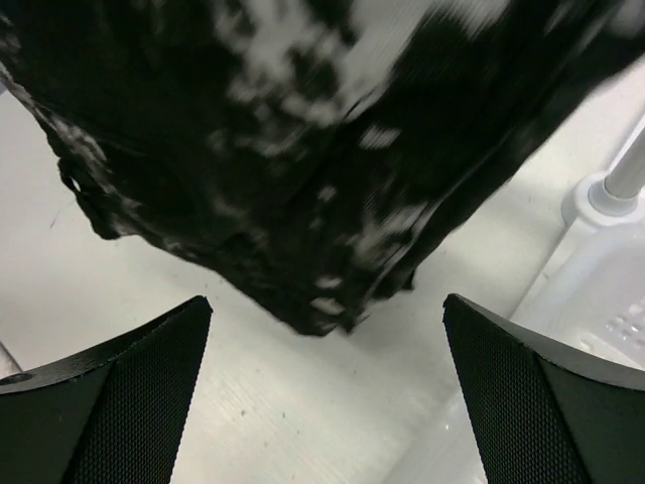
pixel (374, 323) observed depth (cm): 34.6
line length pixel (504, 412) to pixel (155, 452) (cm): 9.3
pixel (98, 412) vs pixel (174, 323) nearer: pixel (98, 412)
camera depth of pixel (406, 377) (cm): 32.4
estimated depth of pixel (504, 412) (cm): 10.2
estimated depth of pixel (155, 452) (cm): 10.5
